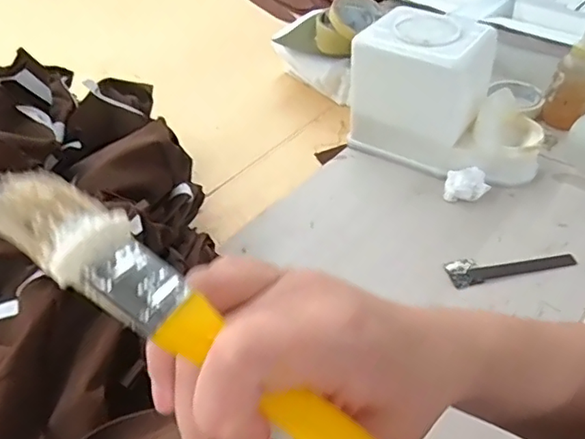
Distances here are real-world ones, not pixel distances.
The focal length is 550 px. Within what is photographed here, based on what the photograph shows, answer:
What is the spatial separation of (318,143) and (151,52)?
0.360 m

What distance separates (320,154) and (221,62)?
0.298 meters

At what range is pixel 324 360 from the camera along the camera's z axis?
0.171 metres

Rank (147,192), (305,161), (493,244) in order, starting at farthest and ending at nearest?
(305,161), (493,244), (147,192)

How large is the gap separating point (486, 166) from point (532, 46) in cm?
30.3

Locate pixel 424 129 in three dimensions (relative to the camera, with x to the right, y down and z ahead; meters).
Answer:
(0.168, -0.114, 0.687)

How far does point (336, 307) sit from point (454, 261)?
1.437ft

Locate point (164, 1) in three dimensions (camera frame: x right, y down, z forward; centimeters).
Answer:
(-22.1, -37.9, 98.2)

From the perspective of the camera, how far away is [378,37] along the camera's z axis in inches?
25.95

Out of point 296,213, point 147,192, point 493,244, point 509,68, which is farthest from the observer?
point 509,68

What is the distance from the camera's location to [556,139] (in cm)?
75.6

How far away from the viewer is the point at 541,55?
0.844m

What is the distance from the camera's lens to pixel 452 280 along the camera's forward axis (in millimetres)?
576

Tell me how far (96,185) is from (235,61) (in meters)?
0.490

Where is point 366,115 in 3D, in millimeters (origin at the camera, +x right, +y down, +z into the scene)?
(97, -136, 709)

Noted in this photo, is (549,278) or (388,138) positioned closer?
(549,278)

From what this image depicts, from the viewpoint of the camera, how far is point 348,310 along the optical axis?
185 millimetres

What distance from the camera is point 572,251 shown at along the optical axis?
59.5 cm

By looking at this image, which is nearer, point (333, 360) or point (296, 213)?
point (333, 360)

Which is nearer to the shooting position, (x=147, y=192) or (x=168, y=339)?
(x=168, y=339)

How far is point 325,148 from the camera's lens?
76.3cm

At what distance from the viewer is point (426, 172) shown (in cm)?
71.4

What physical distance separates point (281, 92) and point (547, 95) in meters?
0.413
